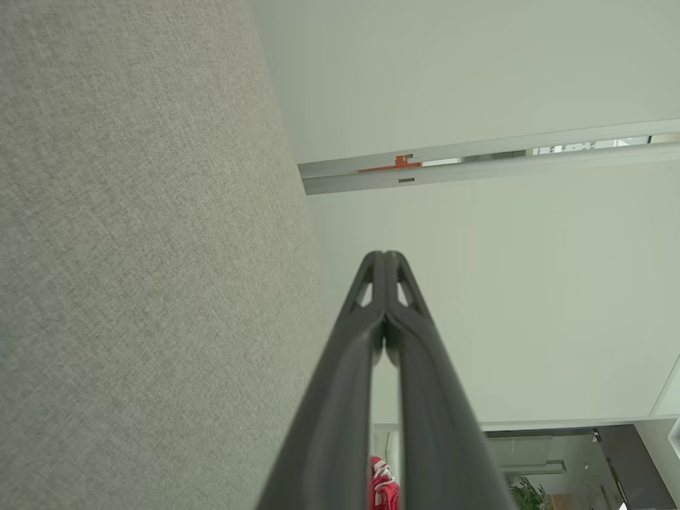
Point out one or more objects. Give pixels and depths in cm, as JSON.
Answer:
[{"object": "garment", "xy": [382, 488], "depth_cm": 53.5}]

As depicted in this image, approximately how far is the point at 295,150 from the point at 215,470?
0.63 m

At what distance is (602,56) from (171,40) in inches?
26.85

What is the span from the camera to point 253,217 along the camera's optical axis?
0.29 m

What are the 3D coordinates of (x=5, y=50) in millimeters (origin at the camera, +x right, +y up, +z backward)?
(-127, 77, -132)

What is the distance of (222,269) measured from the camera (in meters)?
0.25

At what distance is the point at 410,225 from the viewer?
0.80 m

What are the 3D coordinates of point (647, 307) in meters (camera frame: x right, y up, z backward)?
(0.803, -0.141, -0.825)

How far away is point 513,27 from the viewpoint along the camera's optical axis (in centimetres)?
54.3

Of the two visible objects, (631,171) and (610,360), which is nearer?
(631,171)

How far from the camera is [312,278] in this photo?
42.8 cm

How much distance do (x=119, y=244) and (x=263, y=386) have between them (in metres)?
0.17

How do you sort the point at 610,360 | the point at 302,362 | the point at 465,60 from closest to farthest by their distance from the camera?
1. the point at 302,362
2. the point at 465,60
3. the point at 610,360

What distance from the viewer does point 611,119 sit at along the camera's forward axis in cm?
59.5

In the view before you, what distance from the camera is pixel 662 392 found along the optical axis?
997 millimetres

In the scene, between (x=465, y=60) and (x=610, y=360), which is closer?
(x=465, y=60)

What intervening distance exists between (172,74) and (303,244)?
0.739 ft

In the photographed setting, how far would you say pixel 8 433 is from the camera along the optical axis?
13.2 centimetres
